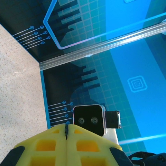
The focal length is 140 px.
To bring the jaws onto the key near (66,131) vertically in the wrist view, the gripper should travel 0.4 inches up.
